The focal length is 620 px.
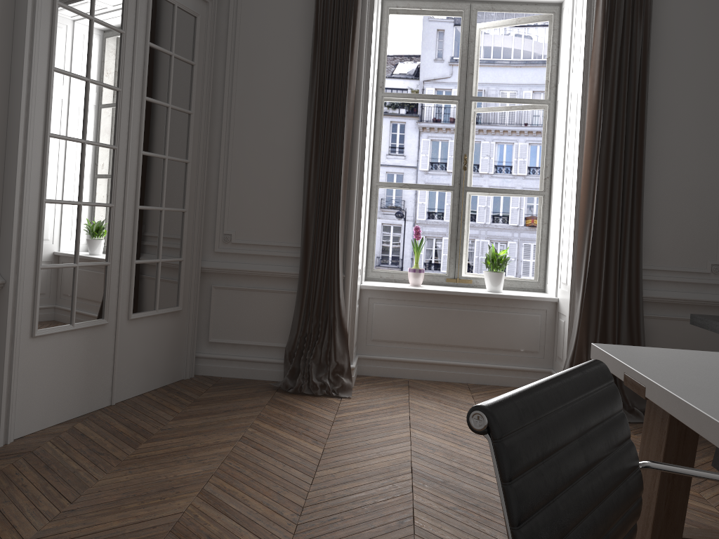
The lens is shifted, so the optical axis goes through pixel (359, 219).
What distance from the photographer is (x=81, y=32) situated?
329 centimetres

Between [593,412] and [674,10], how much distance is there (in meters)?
4.10

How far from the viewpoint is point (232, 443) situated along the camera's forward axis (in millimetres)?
3142

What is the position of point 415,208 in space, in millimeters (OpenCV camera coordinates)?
(711, -132, 7908)

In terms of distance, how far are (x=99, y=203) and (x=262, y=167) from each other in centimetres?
129

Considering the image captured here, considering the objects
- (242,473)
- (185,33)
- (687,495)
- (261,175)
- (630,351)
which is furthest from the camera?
(261,175)

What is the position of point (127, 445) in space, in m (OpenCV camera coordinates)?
(-1.14, 1.11, 3.04)

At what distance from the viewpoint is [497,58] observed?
25.8ft

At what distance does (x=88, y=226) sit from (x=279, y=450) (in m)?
1.59

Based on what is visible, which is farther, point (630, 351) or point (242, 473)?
point (242, 473)

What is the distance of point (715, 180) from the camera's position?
4248 millimetres

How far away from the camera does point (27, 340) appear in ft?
10.1

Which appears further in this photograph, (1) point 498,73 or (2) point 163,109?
(1) point 498,73

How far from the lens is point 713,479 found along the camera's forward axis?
1.08m

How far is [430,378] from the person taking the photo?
4.69 metres

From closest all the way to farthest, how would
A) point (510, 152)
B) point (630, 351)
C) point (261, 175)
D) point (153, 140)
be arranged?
1. point (630, 351)
2. point (153, 140)
3. point (261, 175)
4. point (510, 152)

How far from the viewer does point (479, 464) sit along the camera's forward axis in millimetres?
3068

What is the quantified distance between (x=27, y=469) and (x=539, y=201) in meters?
4.01

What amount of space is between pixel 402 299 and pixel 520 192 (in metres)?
1.29

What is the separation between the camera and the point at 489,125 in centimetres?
785

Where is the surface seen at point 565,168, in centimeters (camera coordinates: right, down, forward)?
(154, -38, 462)

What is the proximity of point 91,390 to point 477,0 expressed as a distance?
157 inches

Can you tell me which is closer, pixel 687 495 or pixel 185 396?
pixel 687 495
